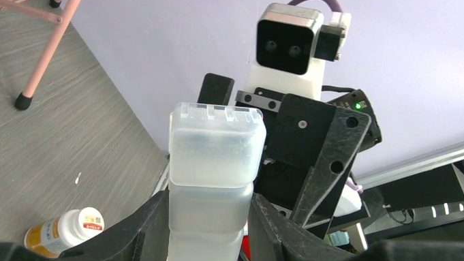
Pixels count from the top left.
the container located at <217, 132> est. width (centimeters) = 3.6
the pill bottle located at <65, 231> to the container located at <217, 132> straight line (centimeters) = 33.1
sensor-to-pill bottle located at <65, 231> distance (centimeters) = 36.6
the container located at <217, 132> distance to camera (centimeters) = 11.0
